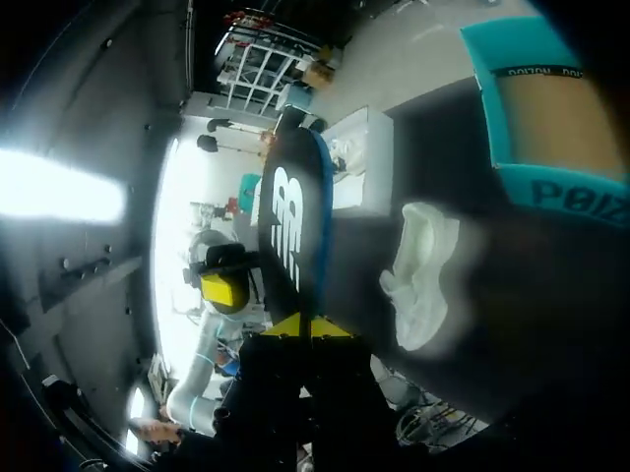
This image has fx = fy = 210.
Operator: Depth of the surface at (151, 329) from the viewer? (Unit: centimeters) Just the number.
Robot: 358.2
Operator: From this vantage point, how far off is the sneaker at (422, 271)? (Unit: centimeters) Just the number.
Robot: 29.3
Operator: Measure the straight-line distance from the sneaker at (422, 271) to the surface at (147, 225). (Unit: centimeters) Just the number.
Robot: 490.4
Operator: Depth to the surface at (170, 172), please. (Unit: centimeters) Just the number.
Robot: 365.7
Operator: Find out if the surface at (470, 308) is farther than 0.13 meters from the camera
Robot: yes
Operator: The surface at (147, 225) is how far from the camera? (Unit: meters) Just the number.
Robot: 3.516
